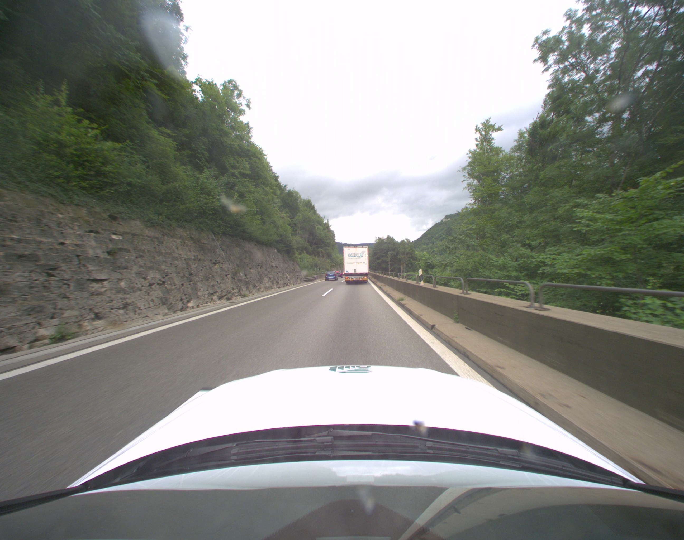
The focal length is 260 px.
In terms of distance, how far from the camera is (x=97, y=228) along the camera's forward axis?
7748 mm

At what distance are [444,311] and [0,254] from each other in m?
10.4

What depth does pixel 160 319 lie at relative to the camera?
8.46 m

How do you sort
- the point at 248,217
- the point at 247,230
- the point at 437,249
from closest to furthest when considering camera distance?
the point at 247,230
the point at 248,217
the point at 437,249

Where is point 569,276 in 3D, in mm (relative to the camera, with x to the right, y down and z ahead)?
(7623, 282, 8746)

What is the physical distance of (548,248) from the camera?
13.5 meters

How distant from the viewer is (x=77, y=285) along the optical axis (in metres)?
6.57

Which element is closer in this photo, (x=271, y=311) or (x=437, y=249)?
(x=271, y=311)

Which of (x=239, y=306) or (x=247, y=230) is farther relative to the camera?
(x=247, y=230)

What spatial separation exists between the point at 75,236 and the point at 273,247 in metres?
18.3

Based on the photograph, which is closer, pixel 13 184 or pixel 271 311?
pixel 13 184

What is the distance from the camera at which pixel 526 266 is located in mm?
13620

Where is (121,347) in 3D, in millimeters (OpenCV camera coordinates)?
(-4732, 1629, 5373)

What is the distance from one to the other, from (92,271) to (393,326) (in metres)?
8.42

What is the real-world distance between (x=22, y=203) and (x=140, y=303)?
3525 millimetres

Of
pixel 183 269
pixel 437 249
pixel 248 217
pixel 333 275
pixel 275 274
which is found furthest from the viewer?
pixel 333 275

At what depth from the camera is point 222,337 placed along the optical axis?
19.5 feet

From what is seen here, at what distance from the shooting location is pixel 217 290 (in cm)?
1279

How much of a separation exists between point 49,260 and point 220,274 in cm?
750

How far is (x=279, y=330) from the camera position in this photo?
6.62m

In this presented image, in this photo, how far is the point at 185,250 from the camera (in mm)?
11526

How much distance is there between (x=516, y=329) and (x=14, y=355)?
9.09 m

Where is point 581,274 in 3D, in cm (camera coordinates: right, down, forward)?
(746, 18, 815)
